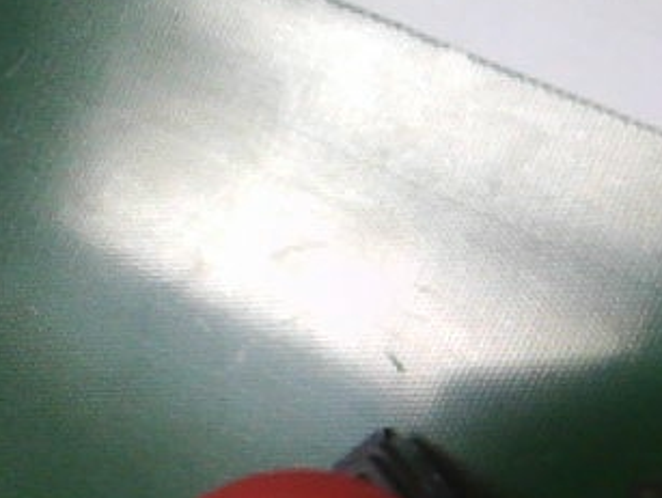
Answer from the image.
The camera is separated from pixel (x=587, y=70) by 24.8 centimetres.
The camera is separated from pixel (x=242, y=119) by 18.7 centimetres.
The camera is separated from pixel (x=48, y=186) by 19.2 centimetres.
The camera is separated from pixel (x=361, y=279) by 17.8 centimetres.
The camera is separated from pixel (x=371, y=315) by 17.6 centimetres.
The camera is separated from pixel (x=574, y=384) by 16.8 centimetres.
